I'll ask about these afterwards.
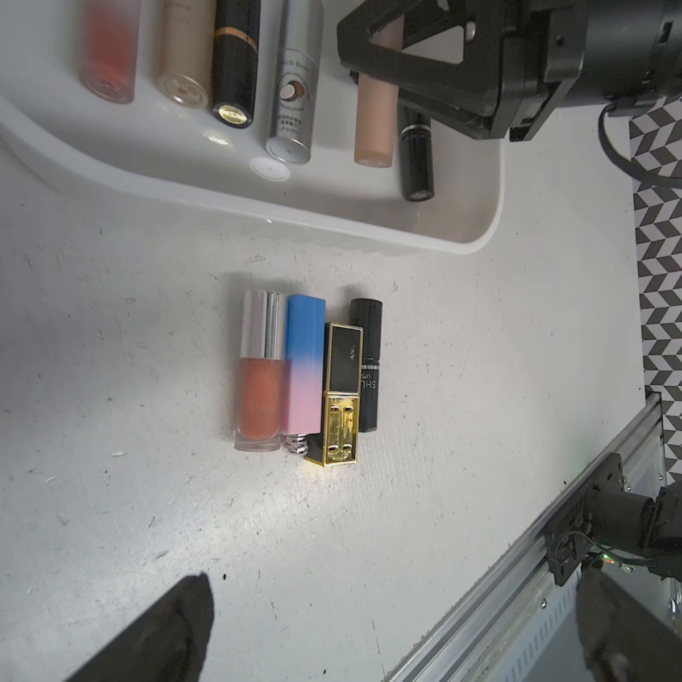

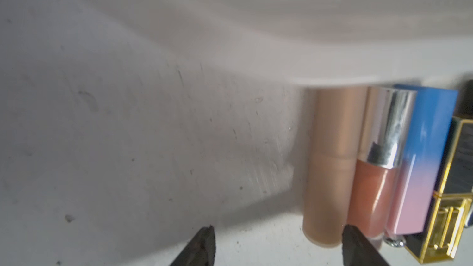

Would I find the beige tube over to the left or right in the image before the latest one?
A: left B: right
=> A: left
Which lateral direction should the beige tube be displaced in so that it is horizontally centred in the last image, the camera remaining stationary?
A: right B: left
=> B: left
